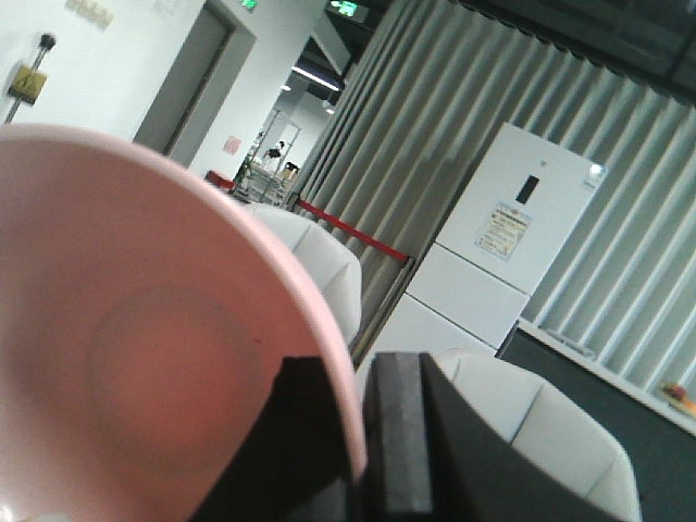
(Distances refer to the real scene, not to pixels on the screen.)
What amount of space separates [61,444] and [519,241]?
285.4 centimetres

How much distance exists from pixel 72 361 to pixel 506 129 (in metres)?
2.981

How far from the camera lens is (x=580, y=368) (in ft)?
9.230

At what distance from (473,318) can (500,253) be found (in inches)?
14.63

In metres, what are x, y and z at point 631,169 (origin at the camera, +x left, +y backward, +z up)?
(-1.799, -3.397, 0.499)

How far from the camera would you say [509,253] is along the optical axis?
2.840 m

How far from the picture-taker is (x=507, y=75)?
3.681 metres

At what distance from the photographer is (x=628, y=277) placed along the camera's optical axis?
3.358 m

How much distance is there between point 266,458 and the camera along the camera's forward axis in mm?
84

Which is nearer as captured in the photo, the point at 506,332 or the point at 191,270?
the point at 191,270

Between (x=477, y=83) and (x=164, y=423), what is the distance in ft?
12.766

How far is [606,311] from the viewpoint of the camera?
133.18 inches

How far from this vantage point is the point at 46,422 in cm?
15.7

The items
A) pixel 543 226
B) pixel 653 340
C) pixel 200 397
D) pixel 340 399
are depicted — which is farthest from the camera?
pixel 653 340

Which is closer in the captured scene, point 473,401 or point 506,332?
point 473,401

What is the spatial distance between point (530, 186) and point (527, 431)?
2.098 m

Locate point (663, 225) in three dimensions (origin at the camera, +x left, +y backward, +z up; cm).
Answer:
(-195.6, -331.7, 14.0)

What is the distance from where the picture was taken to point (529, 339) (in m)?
2.891

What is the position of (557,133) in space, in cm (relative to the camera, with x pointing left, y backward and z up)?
(-140.0, -355.7, 76.0)

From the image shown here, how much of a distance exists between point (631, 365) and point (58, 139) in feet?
12.337

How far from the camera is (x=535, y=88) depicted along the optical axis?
142.40 inches

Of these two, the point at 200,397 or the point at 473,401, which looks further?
the point at 473,401

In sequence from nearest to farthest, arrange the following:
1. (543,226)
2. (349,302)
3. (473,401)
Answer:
1. (473,401)
2. (349,302)
3. (543,226)
